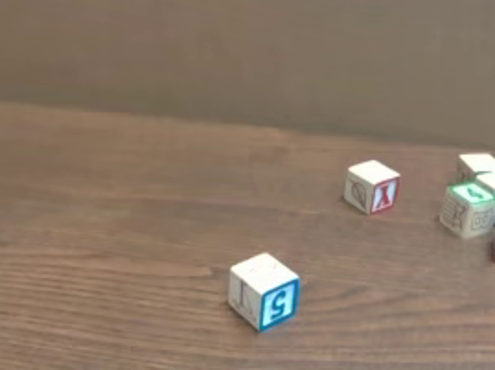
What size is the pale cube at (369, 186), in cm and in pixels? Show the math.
Physical size ~ 4.0 cm
Opposite edges: (346, 186), (398, 186)
Size in the image = 398 - 346 = 52 px
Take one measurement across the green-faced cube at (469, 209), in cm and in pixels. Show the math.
Physical size ~ 4.2 cm
Opposite edges: (461, 236), (478, 184)
Size in the image = sqrt((478 - 461)**2 + (236 - 184)**2) = 55 px
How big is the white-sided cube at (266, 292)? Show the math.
Physical size ~ 4.5 cm
Opposite edges: (237, 263), (290, 316)
Size in the image = sqrt((290 - 237)**2 + (316 - 263)**2) = 75 px
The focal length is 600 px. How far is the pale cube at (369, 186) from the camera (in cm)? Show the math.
Depth = focal length * physical size / size in the image = 600 * 4.0 / 52 = 46.2 cm
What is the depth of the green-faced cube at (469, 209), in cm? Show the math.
Depth = focal length * physical size / size in the image = 600 * 4.2 / 55 = 45.8 cm
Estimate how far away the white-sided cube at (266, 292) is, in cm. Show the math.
Depth = focal length * physical size / size in the image = 600 * 4.5 / 75 = 36.0 cm
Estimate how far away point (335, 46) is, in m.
0.58
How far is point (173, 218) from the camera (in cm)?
46.2
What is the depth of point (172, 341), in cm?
34.7
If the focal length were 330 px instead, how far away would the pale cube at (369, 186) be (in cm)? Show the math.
Depth = focal length * physical size / size in the image = 330 * 4.0 / 52 = 25.4 cm
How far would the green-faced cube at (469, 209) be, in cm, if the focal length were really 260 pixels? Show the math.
Depth = focal length * physical size / size in the image = 260 * 4.2 / 55 = 19.9 cm
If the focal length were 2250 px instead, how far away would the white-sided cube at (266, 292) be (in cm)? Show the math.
Depth = focal length * physical size / size in the image = 2250 * 4.5 / 75 = 135.0 cm
